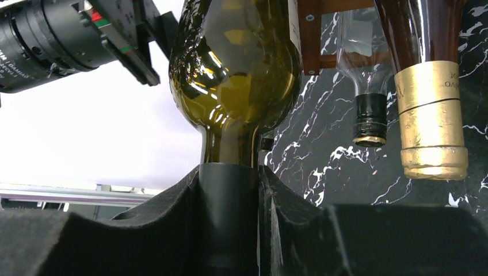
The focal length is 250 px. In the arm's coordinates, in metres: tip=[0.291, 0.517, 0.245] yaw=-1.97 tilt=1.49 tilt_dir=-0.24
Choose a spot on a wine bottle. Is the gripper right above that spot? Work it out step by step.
Wine bottle: at (420, 22)
Going straight down, the gripper lands at: (440, 208)
Error right in the picture ≈ 0.094 m, ignoring height (the point only appears left of the landing spot because of the viewpoint)
Error up in the picture ≈ 0.065 m
Picture right, in the arm's axes = (cos(yaw), sin(yaw)) = (cos(-1.97), sin(-1.97)) = (-0.389, -0.921)
Picture up, in the arm's axes = (-sin(yaw), cos(yaw)) = (0.921, -0.389)
Move = error right * picture right + error up * picture up = 0.094 * (-0.389, -0.921) + 0.065 * (0.921, -0.389) = (0.023, -0.112) m
Target = tip + move = (0.291, 0.517) + (0.023, -0.112) = (0.314, 0.405) m
Length of the move = sqrt(0.023^2 + (-0.112)^2) = 0.114 m
Lined up (within 0.02 m)? 0.114 >= 0.02, so no
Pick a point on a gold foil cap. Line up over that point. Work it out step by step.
Gold foil cap: at (434, 152)
Going straight down, the gripper lands at: (440, 208)
Error right in the picture ≈ 0.069 m, ignoring height (the point only appears left of the landing spot because of the viewpoint)
Error up in the picture ≈ -0.002 m
Picture right, in the arm's axes = (cos(yaw), sin(yaw)) = (cos(-1.97), sin(-1.97)) = (-0.389, -0.921)
Picture up, in the arm's axes = (-sin(yaw), cos(yaw)) = (0.921, -0.389)
Move = error right * picture right + error up * picture up = 0.069 * (-0.389, -0.921) + (-0.002) * (0.921, -0.389) = (-0.029, -0.063) m
Target = tip + move = (0.291, 0.517) + (-0.029, -0.063) = (0.262, 0.454) m
Length of the move = sqrt((-0.029)^2 + (-0.063)^2) = 0.069 m
Lined up already (within 0.02 m)? 0.069 >= 0.02, so no
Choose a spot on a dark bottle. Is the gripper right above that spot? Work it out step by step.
Dark bottle: at (236, 60)
Going straight down, the gripper lands at: (440, 208)
Error right in the picture ≈ 0.055 m, ignoring height (the point only appears left of the landing spot because of the viewpoint)
Error up in the picture ≈ 0.026 m
Picture right, in the arm's axes = (cos(yaw), sin(yaw)) = (cos(-1.97), sin(-1.97)) = (-0.389, -0.921)
Picture up, in the arm's axes = (-sin(yaw), cos(yaw)) = (0.921, -0.389)
Move = error right * picture right + error up * picture up = 0.055 * (-0.389, -0.921) + 0.026 * (0.921, -0.389) = (0.003, -0.061) m
Target = tip + move = (0.291, 0.517) + (0.003, -0.061) = (0.294, 0.456) m
Length of the move = sqrt(0.003^2 + (-0.061)^2) = 0.061 m
Lined up (within 0.02 m)? 0.061 >= 0.02, so no
